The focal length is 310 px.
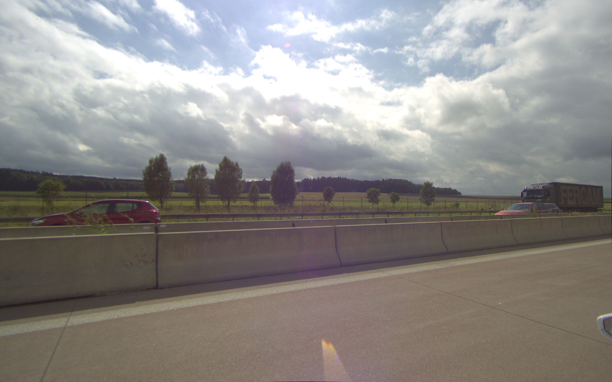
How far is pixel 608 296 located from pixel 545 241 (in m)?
6.69

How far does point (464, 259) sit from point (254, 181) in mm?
69409

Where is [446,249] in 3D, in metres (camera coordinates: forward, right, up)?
(8.40, 3.69, -1.45)

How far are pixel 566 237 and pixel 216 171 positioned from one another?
6710 centimetres

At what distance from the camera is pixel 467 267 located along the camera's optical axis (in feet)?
21.3

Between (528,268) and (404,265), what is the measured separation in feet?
8.31

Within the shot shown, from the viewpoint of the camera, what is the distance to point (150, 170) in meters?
62.8

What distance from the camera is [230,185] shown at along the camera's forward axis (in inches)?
2762

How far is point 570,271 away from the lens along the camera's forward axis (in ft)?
20.8

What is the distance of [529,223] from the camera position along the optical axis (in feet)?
36.1

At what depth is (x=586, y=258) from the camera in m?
7.75

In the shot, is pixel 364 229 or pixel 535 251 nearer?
pixel 364 229

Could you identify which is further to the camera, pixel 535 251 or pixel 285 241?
pixel 535 251

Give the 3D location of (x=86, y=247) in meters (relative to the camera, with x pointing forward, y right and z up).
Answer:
(4.56, -3.22, -0.75)

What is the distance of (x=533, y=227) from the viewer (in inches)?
439

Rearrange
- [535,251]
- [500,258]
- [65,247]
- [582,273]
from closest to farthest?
[65,247], [582,273], [500,258], [535,251]

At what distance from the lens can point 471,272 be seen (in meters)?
6.10

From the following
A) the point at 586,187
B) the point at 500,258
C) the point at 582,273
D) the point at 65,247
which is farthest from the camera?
the point at 586,187

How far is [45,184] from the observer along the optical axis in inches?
2157

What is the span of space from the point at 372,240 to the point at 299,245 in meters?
1.93

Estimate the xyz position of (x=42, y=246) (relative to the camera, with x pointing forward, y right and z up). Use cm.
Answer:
(431, -365, -70)

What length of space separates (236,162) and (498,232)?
6706 centimetres

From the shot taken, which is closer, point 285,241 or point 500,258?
point 285,241
